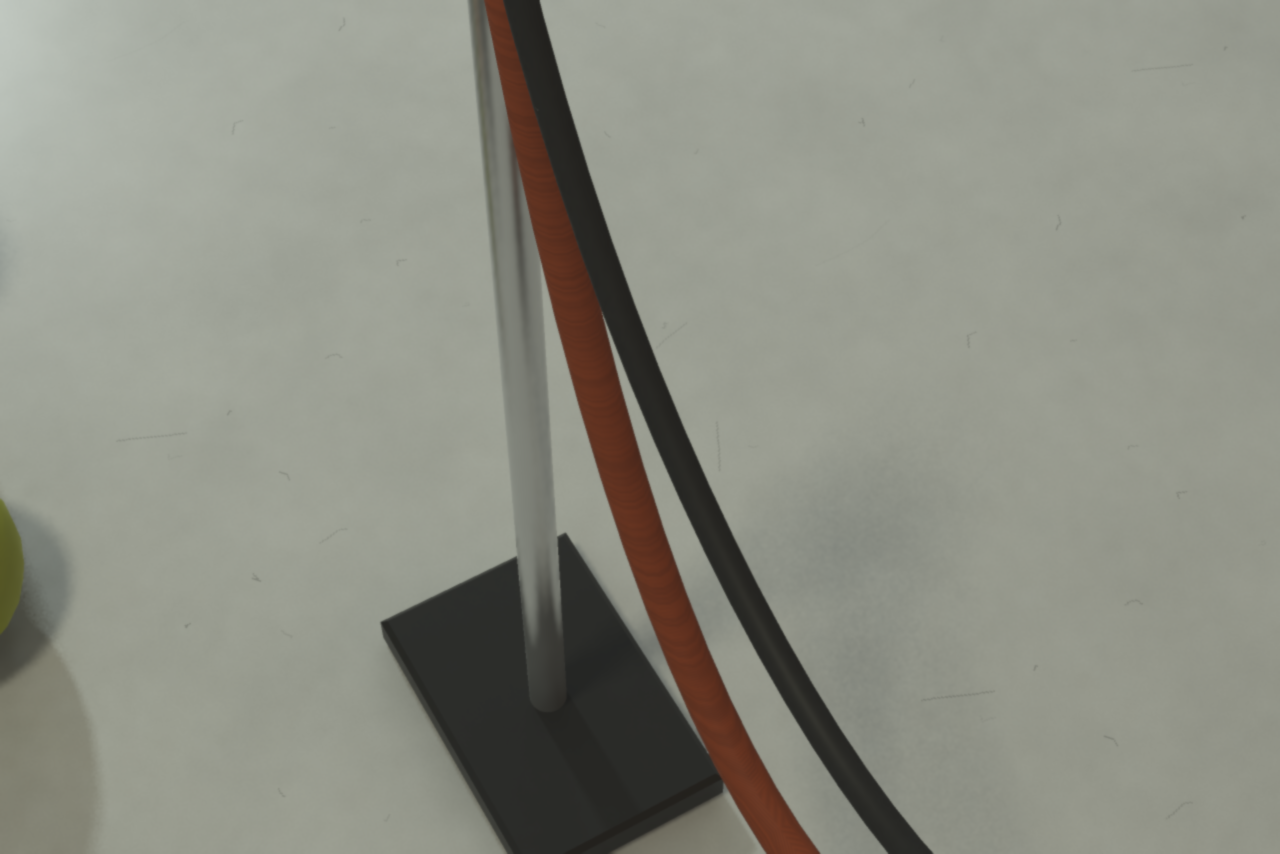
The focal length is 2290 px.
Estimate how far from the lens the spot at pixel x=542, y=670 is.
Answer: 28.6 in
What's the z-distance of the spot at pixel x=579, y=602 from the camera?
Answer: 30.4 in
If you stretched a string from the spot at pixel x=542, y=670 straight to the spot at pixel x=629, y=557, how long would it be?
Answer: 6.8 in
camera to the spot at pixel x=583, y=246 distance pls
Answer: 19.4 in
How far is it from the spot at pixel x=583, y=246 over to the spot at pixel x=505, y=212?
Answer: 1.9 in
I'd like to know how much farther the spot at pixel x=126, y=186 is than the spot at pixel x=505, y=212 from where the camera is.
Answer: 14.1 in
